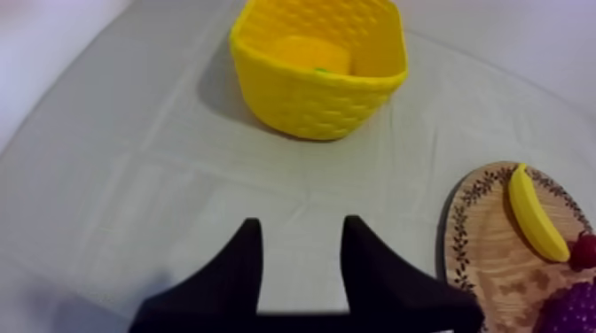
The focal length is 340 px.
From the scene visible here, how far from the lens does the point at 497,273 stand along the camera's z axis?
34.7 centimetres

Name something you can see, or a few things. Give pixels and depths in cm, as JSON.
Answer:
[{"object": "board", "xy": [483, 240], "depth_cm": 36.8}, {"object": "pear", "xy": [315, 55], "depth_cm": 49.9}, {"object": "basket", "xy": [319, 96], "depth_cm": 33.8}]

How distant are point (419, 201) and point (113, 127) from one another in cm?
39.0

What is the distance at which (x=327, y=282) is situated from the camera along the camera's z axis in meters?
0.32

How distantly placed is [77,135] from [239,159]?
0.22 m

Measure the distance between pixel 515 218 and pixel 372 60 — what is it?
0.30 meters

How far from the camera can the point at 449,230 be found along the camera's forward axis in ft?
1.18

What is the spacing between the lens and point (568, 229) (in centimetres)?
39.4

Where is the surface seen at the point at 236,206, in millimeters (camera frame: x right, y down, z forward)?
(-64, 40, 357)

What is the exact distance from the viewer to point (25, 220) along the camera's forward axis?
300mm

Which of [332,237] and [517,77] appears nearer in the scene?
[332,237]

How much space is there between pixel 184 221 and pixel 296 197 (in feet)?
0.41

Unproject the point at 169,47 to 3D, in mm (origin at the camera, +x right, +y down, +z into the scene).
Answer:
(-198, -189, 483)

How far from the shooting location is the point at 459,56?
60.2 cm

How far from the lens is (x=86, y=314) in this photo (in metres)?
0.26

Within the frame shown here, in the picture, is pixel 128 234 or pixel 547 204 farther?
pixel 547 204

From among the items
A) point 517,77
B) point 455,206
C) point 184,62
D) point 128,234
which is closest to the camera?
point 128,234

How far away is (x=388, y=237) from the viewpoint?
360 mm
